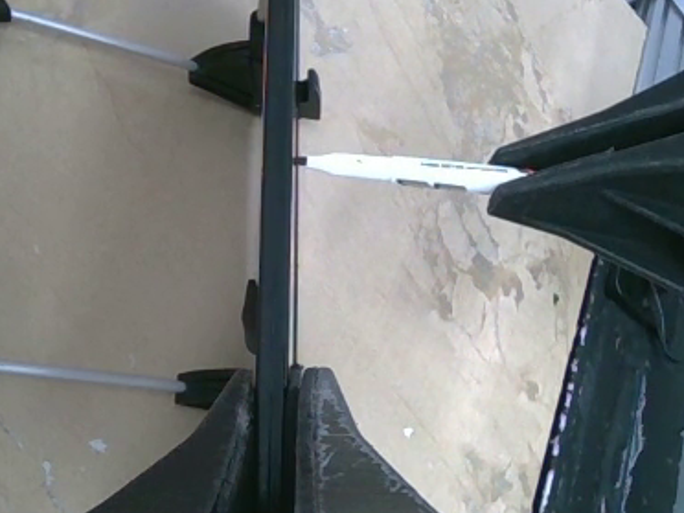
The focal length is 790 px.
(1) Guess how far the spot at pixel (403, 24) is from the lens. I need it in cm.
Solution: Approx. 51.5cm.
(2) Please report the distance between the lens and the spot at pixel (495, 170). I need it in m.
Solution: Approx. 0.276m.
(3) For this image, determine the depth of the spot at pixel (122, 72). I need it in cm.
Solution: Approx. 36.8cm.
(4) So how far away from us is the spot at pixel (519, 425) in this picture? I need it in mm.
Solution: Approx. 459mm.
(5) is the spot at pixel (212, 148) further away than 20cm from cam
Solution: Yes.
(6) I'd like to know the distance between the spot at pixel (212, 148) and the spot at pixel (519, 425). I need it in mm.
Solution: Approx. 236mm.
